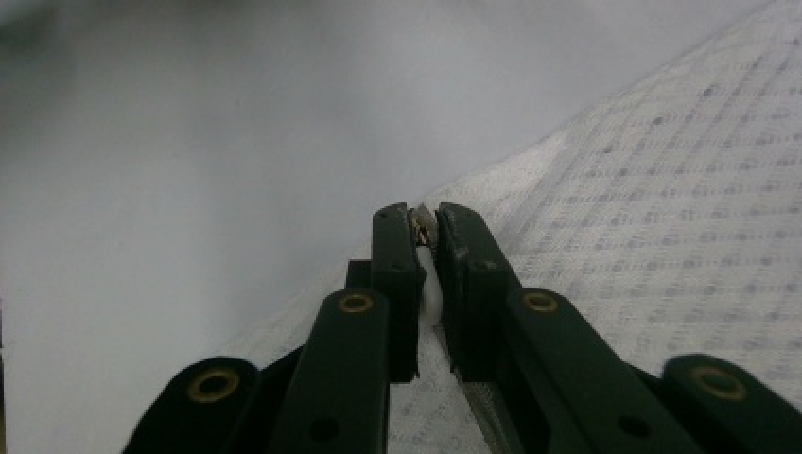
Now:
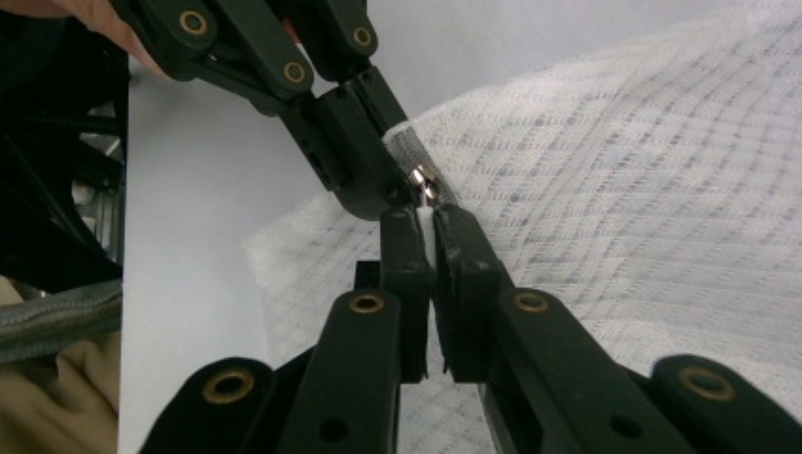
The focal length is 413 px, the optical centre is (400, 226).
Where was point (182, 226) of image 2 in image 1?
[82, 262]
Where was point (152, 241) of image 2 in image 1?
[42, 285]
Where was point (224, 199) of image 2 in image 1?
[136, 223]
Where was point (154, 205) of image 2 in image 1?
[40, 236]
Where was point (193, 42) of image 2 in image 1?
moved
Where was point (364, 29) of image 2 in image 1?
moved
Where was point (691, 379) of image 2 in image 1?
on the gripper
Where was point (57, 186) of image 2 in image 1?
out of view
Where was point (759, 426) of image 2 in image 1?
on the gripper
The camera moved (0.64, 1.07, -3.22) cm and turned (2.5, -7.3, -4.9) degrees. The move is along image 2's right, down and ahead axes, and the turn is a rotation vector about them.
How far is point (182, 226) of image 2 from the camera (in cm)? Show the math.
Match in image 1: (82, 262)
Lens distortion: small
With the camera's turn undone = (82, 262) rotated by (-2.5, 7.3, 4.9) degrees = (155, 253)
Parallax in x = 155 - 182 = -27 px
Pixels from centre = 155 - 400 = -245 px
Depth = (focal length · move right - pixels from centre · move ahead) / parallax = (413 · 0.64 - (-245) · (-3.22)) / (-27) = (264.32 - 788.9) / (-27) = -524.58 / (-27) = 19.4 cm
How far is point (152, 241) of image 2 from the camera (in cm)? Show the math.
Match in image 1: (42, 285)
Lens distortion: small
With the camera's turn undone = (42, 285) rotated by (-2.5, 7.3, 4.9) degrees = (120, 271)
Parallax in x = 120 - 152 = -32 px
Pixels from centre = 120 - 400 = -280 px
Depth = (focal length · move right - pixels from centre · move ahead) / parallax = (413 · 0.64 - (-280) · (-3.22)) / (-32) = (264.32 - 901.6) / (-32) = -637.28 / (-32) = 19.9 cm
